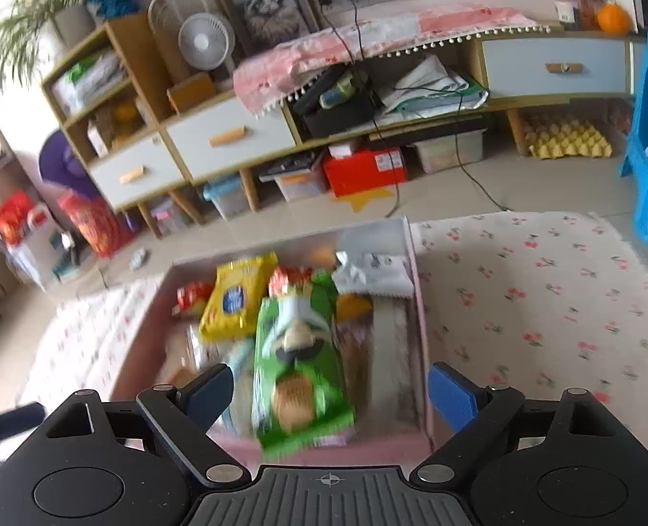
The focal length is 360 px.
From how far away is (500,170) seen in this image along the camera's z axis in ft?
3.060

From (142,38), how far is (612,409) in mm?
1323

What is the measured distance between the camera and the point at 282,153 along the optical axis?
1013 millimetres

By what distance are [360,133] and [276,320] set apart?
2.744 feet

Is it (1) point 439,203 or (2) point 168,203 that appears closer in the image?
(1) point 439,203

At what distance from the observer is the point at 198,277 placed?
0.373 m

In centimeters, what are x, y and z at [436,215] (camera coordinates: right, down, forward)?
(28.6, -12.4, 88.7)

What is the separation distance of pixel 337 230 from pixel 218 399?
0.231 metres

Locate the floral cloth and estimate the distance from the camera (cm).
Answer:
(548, 295), 24.9 cm

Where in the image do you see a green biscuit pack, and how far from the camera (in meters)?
(299, 364), 0.183 meters

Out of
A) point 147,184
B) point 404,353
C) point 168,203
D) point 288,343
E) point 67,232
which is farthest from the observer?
point 67,232

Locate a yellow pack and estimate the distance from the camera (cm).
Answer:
(234,298), 29.7 cm

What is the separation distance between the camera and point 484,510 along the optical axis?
42mm

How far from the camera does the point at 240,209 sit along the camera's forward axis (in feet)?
4.001

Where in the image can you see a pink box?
(420, 315)

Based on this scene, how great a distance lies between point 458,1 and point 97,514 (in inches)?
50.28

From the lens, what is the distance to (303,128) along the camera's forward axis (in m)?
0.980

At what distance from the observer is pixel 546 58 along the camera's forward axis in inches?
27.58

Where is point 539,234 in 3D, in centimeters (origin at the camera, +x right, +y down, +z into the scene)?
(20.4, -3.0, 29.9)

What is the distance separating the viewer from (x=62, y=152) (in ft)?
3.573

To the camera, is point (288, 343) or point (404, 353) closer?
point (288, 343)
